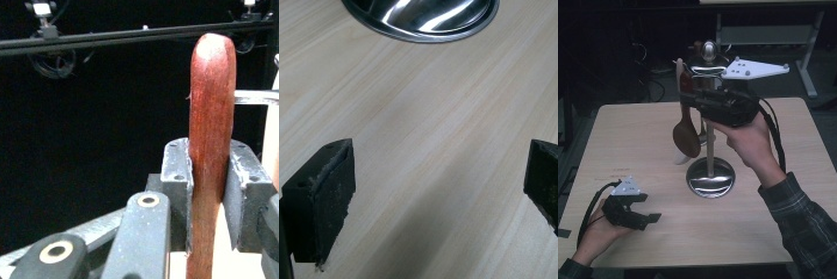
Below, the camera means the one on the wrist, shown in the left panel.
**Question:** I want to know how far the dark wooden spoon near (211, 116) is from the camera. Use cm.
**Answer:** 8.1

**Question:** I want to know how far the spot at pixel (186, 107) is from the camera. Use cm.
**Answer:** 120.7

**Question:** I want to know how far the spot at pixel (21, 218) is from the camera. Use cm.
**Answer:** 111.2

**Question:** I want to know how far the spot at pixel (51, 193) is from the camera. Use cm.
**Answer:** 112.0

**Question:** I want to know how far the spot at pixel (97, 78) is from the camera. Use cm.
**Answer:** 101.9

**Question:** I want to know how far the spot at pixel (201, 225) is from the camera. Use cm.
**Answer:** 9.5

